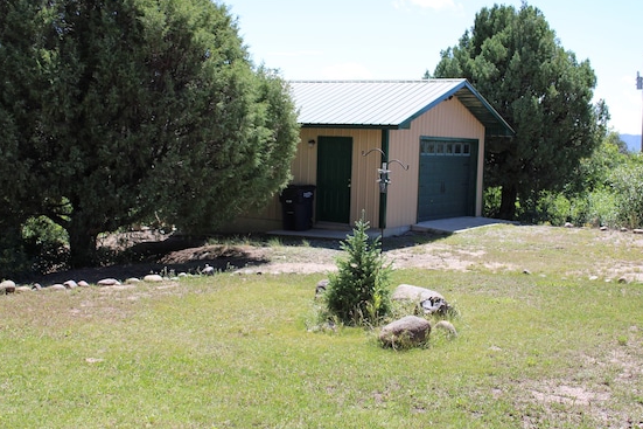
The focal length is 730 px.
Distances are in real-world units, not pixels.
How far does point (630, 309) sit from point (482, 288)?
1.88 metres

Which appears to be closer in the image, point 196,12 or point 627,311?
point 627,311

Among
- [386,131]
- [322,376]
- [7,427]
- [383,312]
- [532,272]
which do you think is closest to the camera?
[7,427]

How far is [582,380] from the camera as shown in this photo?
571 centimetres

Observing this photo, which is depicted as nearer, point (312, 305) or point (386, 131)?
point (312, 305)

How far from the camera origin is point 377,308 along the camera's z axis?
718cm

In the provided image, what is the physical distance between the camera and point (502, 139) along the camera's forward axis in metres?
21.1

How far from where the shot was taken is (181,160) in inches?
449

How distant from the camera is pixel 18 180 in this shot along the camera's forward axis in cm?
1045

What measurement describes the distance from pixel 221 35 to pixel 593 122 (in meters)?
13.3

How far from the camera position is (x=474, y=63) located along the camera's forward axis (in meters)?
21.6

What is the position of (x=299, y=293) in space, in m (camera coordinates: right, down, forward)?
(-0.27, 0.96, 8.88)

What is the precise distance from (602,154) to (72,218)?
62.6ft

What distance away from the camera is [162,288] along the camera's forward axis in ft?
30.2

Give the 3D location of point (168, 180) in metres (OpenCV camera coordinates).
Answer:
(-2.37, -0.52, 11.38)

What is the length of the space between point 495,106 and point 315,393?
56.6 feet

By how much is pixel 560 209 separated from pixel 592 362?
53.2 feet

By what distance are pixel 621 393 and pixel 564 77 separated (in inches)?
666

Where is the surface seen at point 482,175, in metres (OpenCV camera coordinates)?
(4.29, -1.03, 19.53)

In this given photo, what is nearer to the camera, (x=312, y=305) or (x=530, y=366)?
(x=530, y=366)

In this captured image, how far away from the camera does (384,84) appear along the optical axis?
59.2 ft

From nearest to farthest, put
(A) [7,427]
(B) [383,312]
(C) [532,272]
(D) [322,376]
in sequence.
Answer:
(A) [7,427] → (D) [322,376] → (B) [383,312] → (C) [532,272]

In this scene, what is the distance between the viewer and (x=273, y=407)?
5.01 meters
